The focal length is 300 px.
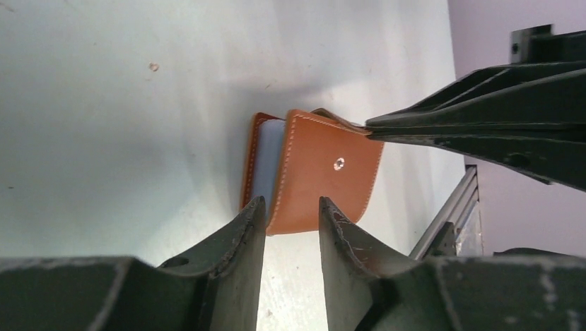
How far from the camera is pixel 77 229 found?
0.122 metres

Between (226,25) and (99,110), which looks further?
(226,25)

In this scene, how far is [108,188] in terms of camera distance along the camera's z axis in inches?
5.12

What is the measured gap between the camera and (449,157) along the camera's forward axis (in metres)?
0.490

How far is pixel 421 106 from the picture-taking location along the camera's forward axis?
0.186m

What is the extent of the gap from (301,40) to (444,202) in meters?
0.365

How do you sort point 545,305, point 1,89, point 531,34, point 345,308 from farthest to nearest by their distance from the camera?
1. point 531,34
2. point 1,89
3. point 345,308
4. point 545,305

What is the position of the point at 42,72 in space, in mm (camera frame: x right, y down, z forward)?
(-95, -35, 114)

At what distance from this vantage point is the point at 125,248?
0.135m

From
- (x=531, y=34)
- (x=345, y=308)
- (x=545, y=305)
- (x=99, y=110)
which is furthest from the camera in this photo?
(x=531, y=34)

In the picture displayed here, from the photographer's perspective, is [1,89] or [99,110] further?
[99,110]

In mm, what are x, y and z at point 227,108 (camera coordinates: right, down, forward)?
(-38, -33, 176)

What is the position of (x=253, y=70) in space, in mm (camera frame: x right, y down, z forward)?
(-25, -60, 190)

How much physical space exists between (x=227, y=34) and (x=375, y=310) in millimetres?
168

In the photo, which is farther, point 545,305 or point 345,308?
point 345,308

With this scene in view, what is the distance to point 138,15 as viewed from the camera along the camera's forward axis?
0.458 ft

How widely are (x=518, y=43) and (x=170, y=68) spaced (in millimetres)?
190

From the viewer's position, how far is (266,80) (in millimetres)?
198

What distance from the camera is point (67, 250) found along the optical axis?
0.119m

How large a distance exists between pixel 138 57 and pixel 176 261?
0.352 ft

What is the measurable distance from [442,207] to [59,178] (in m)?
0.479

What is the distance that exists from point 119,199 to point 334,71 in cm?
18.9

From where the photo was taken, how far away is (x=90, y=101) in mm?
126
